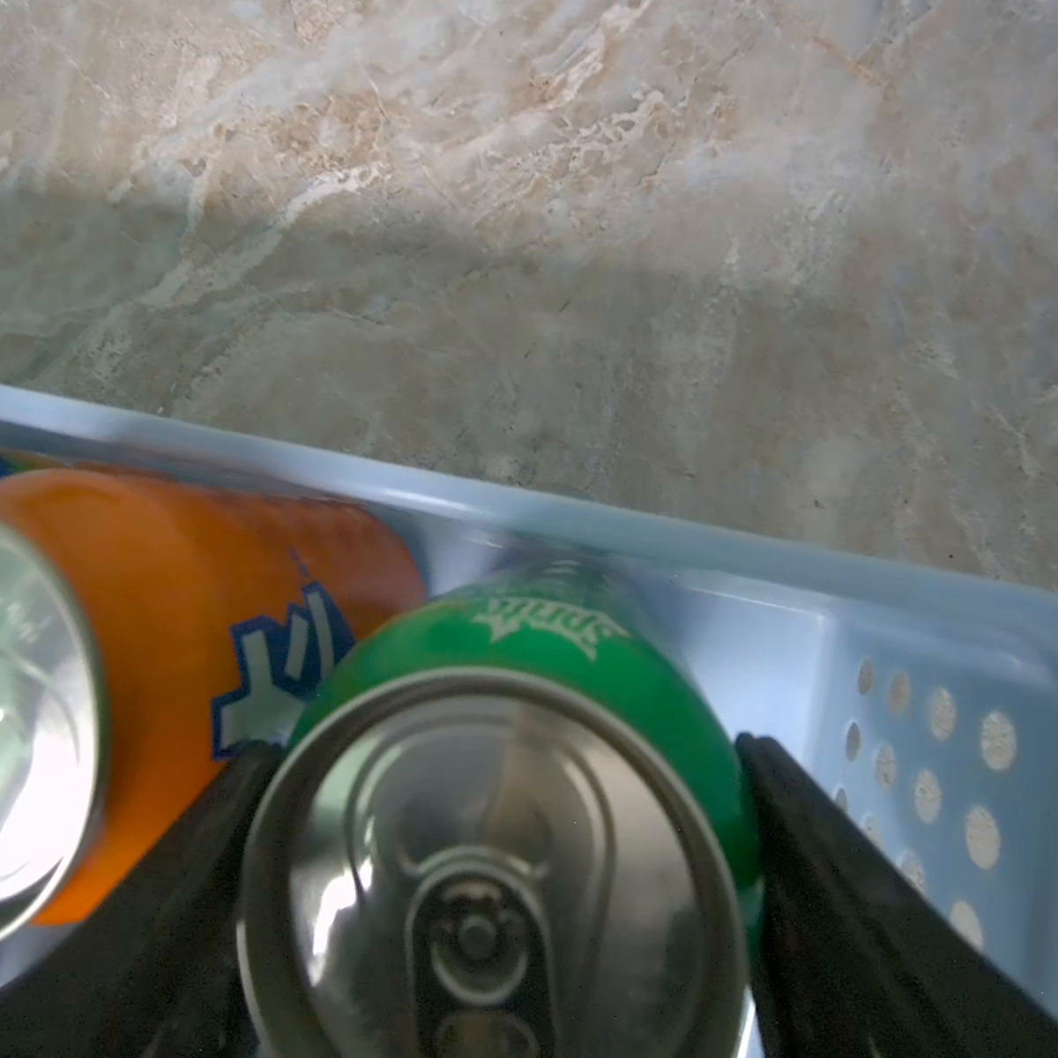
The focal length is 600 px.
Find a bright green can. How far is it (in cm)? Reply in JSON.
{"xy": [430, 909], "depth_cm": 6.5}
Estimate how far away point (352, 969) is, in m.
0.067
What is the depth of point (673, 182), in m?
0.181
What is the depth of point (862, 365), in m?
0.167
